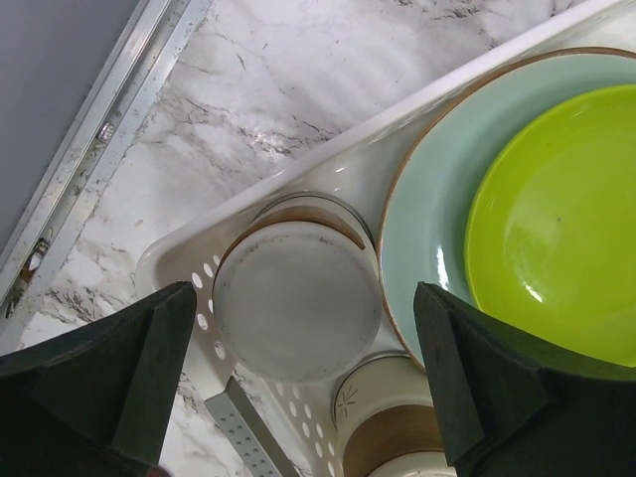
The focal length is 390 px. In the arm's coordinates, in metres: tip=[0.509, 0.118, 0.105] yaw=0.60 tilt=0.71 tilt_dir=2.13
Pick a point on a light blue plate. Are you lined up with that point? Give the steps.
Light blue plate: pixel (429, 201)
Where the gripper would land if it went straight down: (303, 292)
Error right in the image ≈ 0.065 m
Error up in the image ≈ 0.032 m
Image right, in the arm's axes = (cos(yaw), sin(yaw)) = (cos(0.60), sin(0.60)) = (0.825, 0.565)
Image up, in the arm's axes = (-sin(yaw), cos(yaw)) = (-0.565, 0.825)
Move = error right × image right + error up × image up = 0.065 × (0.825, 0.565) + 0.032 × (-0.565, 0.825) = (0.036, 0.063) m
Target = tip + move = (0.509, 0.118) + (0.036, 0.063) = (0.545, 0.181) m
Length of the move = √(0.036² + 0.063²) = 0.073 m
Lined up (within 0.02 m)? 0.073 ≥ 0.02, so no
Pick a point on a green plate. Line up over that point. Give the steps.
Green plate: pixel (551, 231)
Where the gripper would land if it went straight down: (303, 292)
Error right in the image ≈ 0.132 m
Error up in the image ≈ 0.015 m
Image right, in the arm's axes = (cos(yaw), sin(yaw)) = (cos(0.60), sin(0.60)) = (0.825, 0.565)
Image up, in the arm's axes = (-sin(yaw), cos(yaw)) = (-0.565, 0.825)
Move = error right × image right + error up × image up = 0.132 × (0.825, 0.565) + 0.015 × (-0.565, 0.825) = (0.100, 0.087) m
Target = tip + move = (0.509, 0.118) + (0.100, 0.087) = (0.609, 0.205) m
Length of the move = √(0.100² + 0.087²) = 0.133 m
Already lined up (within 0.02 m)? 0.133 ≥ 0.02, so no
